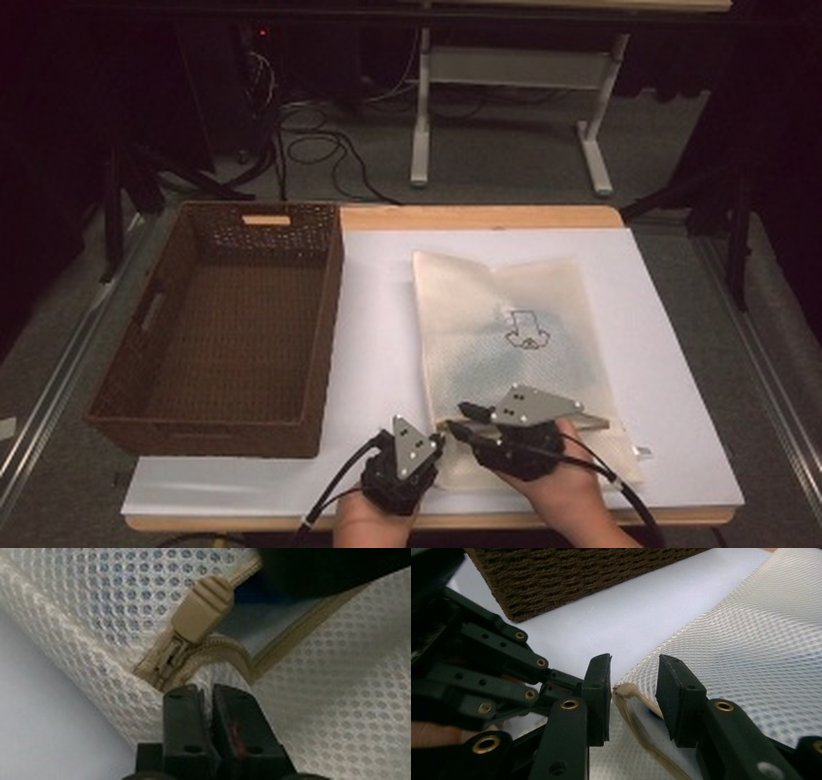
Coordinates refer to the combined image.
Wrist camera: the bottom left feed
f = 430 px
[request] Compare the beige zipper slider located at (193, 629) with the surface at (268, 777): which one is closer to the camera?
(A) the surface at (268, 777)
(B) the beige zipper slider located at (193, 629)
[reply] A
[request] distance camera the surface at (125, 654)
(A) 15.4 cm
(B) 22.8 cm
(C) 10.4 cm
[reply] C
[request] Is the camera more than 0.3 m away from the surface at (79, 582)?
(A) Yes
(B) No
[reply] B
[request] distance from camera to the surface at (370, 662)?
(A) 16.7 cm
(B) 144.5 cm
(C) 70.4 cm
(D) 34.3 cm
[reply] A
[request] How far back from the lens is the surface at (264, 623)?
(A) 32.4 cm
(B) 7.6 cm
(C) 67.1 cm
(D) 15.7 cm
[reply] D
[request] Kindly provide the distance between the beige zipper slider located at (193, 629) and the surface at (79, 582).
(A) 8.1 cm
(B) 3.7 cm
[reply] B
